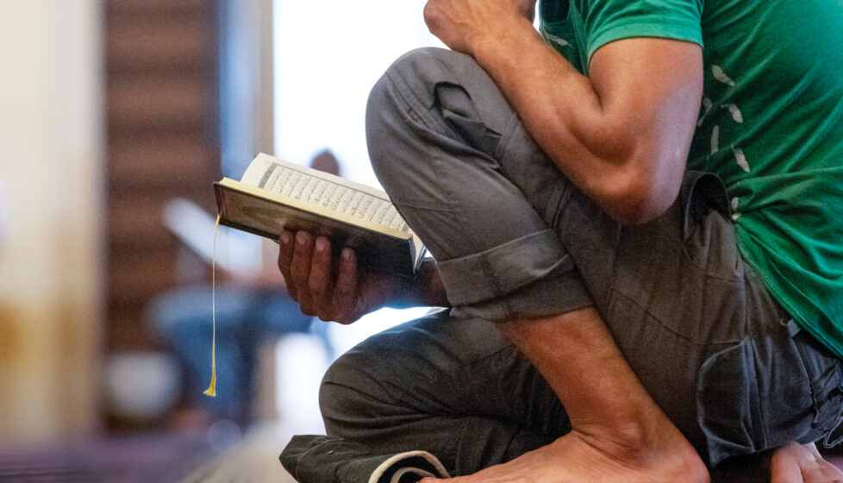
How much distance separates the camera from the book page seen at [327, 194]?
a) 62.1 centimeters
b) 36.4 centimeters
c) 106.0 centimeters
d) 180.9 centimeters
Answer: c
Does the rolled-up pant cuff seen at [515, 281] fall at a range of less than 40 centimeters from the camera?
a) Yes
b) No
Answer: b
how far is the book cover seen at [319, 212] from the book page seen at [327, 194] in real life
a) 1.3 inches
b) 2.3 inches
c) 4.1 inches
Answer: b
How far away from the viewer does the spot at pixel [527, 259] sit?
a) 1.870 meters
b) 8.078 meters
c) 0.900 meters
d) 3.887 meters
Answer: c
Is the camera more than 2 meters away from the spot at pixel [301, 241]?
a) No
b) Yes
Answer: a
